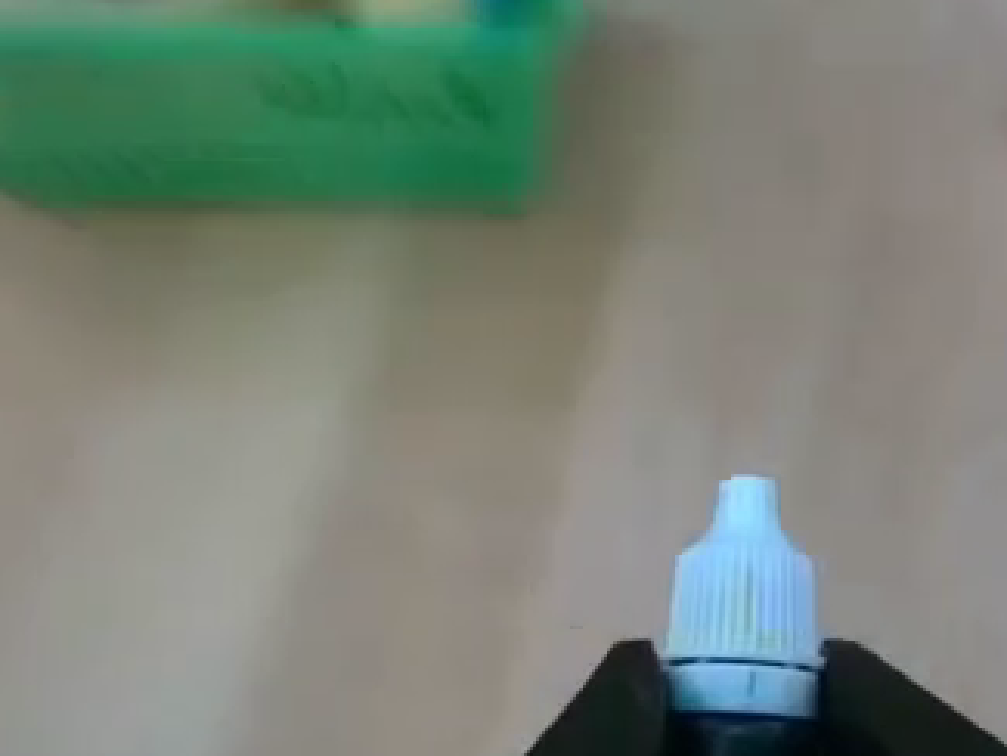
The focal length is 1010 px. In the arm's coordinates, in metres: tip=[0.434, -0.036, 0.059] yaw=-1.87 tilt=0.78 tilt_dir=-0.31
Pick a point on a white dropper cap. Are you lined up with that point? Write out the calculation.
White dropper cap: at (745, 568)
Going straight down, the gripper lands at: (732, 678)
Error right in the image ≈ 0.000 m
Error up in the image ≈ 0.006 m
Image right, in the arm's axes = (cos(yaw), sin(yaw)) = (cos(-1.87), sin(-1.87)) = (-0.295, -0.956)
Image up, in the arm's axes = (-sin(yaw), cos(yaw)) = (0.956, -0.295)
Move = error right × image right + error up × image up = 0.000 × (-0.295, -0.956) + 0.006 × (0.956, -0.295) = (0.006, -0.002) m
Goal = tip + move = (0.434, -0.036) + (0.006, -0.002) = (0.440, -0.038) m
Length of the move = √(0.006² + (-0.002)²) = 0.006 m
Lined up (within 0.02 m)? 0.006 < 0.02, so yes
